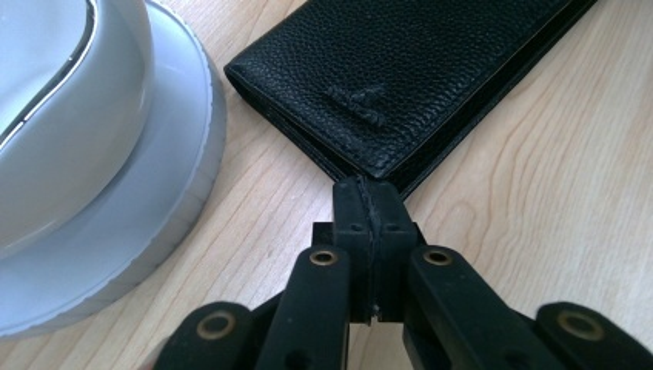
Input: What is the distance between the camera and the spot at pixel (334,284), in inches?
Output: Roughly 2.5 in from the viewpoint.
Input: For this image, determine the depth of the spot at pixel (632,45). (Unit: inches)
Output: Depth: 5.8 in.
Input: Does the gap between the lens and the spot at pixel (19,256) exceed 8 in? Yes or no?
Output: no
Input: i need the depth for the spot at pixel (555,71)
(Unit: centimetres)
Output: Roughly 14.8 cm from the viewpoint.
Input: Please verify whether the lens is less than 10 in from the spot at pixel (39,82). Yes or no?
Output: yes
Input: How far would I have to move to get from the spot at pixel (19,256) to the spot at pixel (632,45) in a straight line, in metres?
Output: I'd say 0.270 m.
